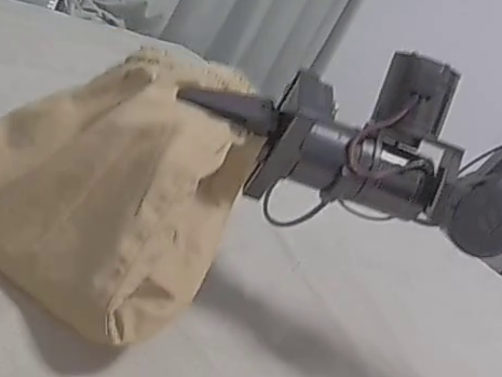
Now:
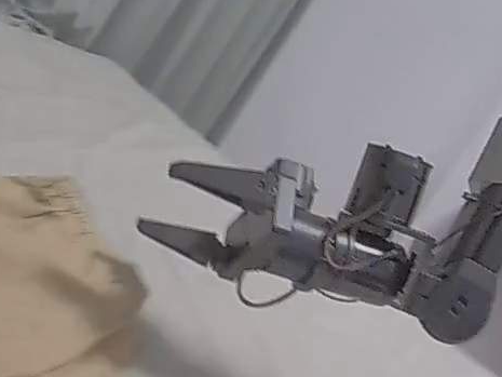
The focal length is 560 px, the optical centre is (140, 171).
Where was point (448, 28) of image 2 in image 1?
out of view
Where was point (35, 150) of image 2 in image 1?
hidden
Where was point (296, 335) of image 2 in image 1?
[400, 299]
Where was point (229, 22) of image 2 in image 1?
out of view
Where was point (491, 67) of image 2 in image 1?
out of view
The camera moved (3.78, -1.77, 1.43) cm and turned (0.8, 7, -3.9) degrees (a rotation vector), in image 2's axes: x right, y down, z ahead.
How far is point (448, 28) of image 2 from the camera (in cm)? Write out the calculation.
Same point in image 1: out of view, so can't triangulate
Depth by eye ≈ 203.7 cm
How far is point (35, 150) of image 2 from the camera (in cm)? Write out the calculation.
Same point in image 1: hidden, so can't triangulate
Depth by eye ≈ 76.5 cm
